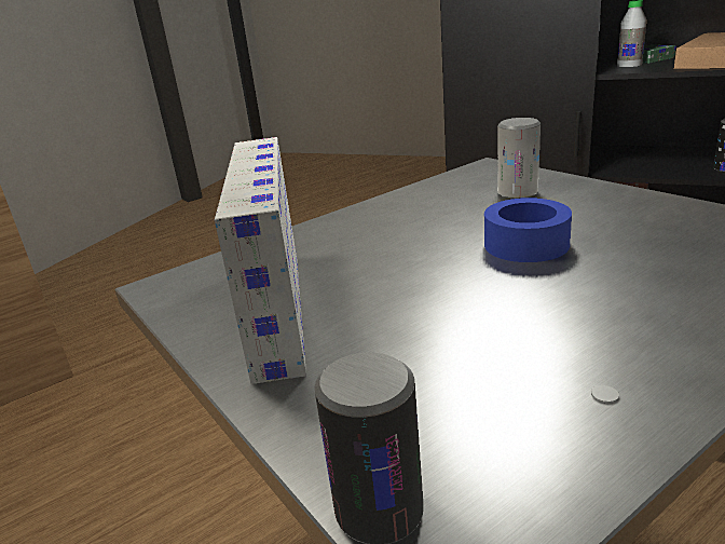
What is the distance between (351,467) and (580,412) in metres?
0.238

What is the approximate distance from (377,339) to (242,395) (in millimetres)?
160

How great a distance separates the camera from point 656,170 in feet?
5.038

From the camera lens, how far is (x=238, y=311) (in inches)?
21.79

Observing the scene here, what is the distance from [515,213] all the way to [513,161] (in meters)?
0.150

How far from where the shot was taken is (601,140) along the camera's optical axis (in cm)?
177.3

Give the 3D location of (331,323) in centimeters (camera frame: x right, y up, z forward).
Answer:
(-3.6, -6.0, 68.5)

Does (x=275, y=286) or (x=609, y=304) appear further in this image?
(x=609, y=304)

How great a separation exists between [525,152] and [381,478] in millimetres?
701

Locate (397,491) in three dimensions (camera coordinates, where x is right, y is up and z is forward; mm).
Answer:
(23, -145, 388)

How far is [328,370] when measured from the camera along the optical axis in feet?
1.291

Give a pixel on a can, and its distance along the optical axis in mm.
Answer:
(518, 158), 952 mm

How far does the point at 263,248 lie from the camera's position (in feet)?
1.737

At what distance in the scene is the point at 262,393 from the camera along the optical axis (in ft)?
1.893

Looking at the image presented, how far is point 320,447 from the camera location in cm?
50.2

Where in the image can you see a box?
[261,261]

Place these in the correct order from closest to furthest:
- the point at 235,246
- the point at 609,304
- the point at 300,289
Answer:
the point at 235,246 < the point at 609,304 < the point at 300,289

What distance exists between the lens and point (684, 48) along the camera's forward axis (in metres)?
1.367

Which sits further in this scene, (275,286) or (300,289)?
(300,289)
